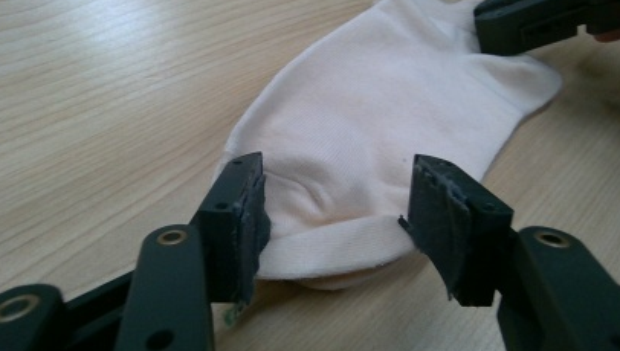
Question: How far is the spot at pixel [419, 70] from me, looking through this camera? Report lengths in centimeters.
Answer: That's 15.5 cm.

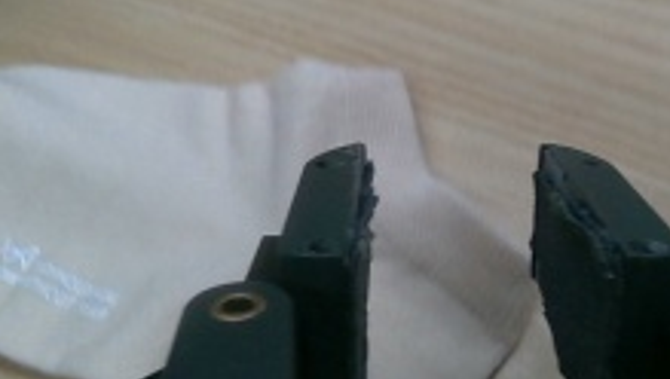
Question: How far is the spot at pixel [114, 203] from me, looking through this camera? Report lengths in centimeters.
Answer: That's 17.0 cm.

